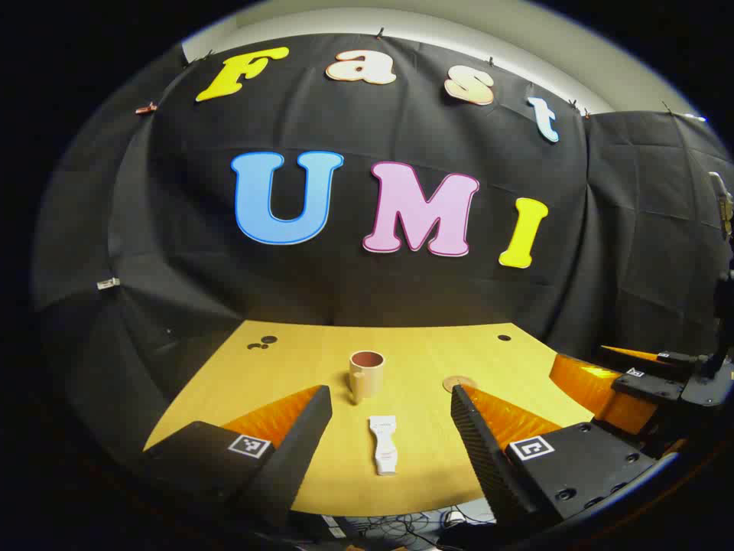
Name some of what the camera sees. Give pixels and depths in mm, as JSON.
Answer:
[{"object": "desk", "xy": [433, 360], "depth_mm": 716}, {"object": "cup", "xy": [365, 373], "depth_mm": 494}, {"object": "toothpaste", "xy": [382, 445], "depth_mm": 356}]

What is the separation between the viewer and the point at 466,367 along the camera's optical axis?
0.667 meters

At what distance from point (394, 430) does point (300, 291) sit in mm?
607

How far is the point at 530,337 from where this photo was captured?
84.8 centimetres

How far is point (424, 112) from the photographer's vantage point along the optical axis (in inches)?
24.61

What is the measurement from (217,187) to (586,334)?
5.908 feet

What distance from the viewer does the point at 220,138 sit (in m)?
0.580

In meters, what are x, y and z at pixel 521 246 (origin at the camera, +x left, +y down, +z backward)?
(-0.619, -0.138, -0.846)

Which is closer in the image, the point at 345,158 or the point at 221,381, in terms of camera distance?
the point at 221,381

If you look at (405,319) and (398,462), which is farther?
(405,319)

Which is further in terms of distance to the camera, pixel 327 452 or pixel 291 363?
pixel 291 363

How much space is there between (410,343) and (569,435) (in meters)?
0.801

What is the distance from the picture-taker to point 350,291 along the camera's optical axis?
870mm

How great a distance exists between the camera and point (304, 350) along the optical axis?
738 mm

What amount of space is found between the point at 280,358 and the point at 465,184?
2.884 ft

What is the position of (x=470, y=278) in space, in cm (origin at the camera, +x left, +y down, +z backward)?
(-39.9, 1.4, -88.5)

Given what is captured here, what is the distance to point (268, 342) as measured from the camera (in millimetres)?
759

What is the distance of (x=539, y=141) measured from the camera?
26.50 inches
